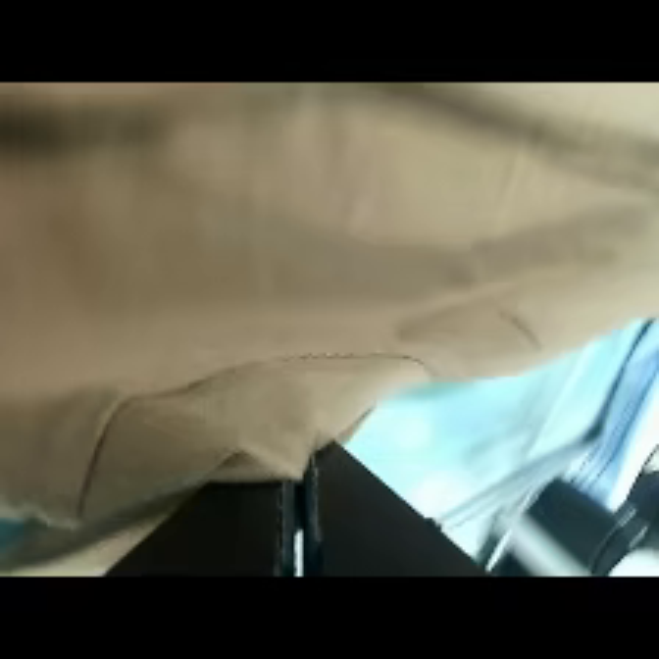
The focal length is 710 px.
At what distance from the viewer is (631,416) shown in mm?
860

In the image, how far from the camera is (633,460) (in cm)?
91.5

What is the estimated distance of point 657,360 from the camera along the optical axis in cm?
82.4
